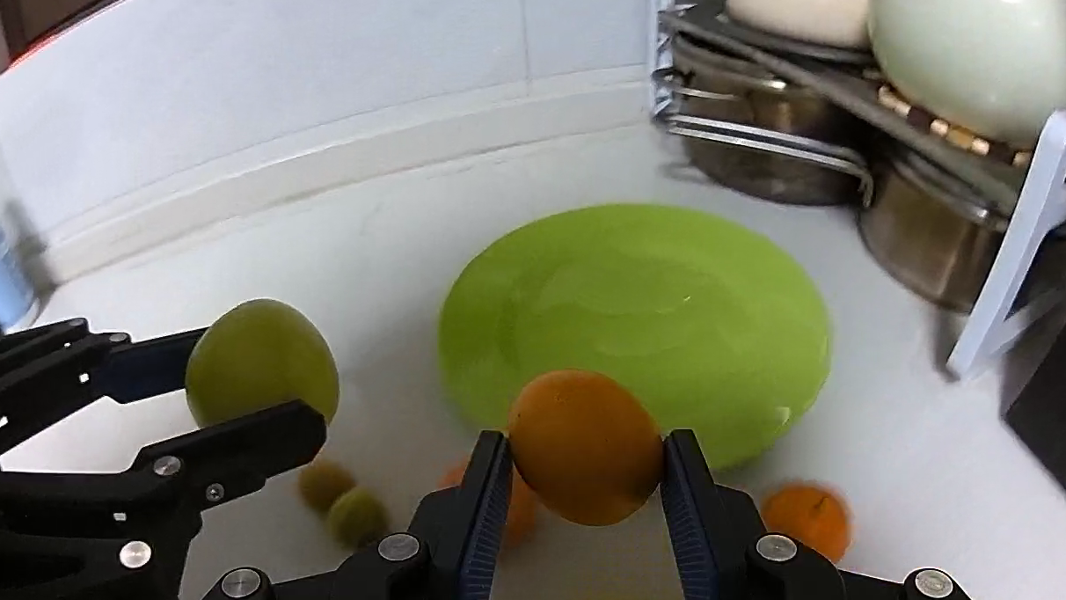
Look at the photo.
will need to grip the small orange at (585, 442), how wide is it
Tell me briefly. 1.4 in wide.
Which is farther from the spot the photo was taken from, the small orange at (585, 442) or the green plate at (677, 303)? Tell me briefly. The green plate is more distant.
